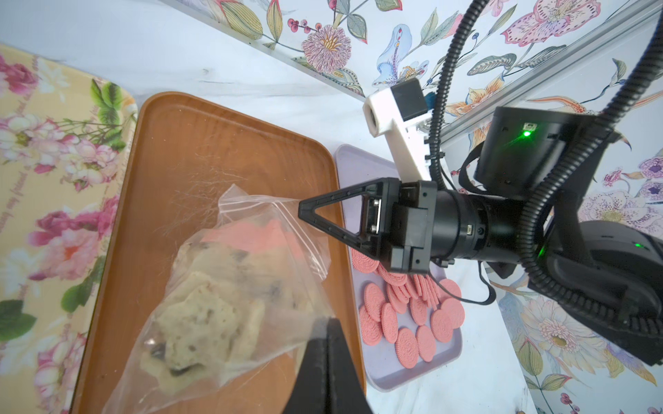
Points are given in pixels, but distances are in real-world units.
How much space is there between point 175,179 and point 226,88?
13.5cm

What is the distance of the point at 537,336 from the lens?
52.5 centimetres

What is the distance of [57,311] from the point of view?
144mm

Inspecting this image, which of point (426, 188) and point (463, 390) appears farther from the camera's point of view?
point (463, 390)

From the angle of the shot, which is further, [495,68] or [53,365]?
[495,68]

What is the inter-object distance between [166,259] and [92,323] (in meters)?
0.05

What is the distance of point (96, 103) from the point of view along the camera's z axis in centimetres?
19.5

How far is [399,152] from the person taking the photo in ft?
0.66

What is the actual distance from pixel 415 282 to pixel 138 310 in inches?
11.96

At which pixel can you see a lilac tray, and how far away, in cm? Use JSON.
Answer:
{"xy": [353, 158], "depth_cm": 38.3}

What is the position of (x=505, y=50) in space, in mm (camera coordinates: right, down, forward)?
(369, -295, 484)

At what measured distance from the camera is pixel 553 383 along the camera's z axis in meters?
0.50

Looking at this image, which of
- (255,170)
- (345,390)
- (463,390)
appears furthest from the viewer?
(463,390)

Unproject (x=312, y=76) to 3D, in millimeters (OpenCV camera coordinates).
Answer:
(-29, -212, 421)

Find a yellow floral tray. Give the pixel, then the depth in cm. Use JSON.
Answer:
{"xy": [54, 179], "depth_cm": 16.3}

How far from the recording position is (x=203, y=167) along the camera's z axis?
0.755 feet

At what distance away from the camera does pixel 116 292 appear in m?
0.16

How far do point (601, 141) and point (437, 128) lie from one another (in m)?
0.09

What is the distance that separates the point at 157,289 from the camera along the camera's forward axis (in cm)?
17.7
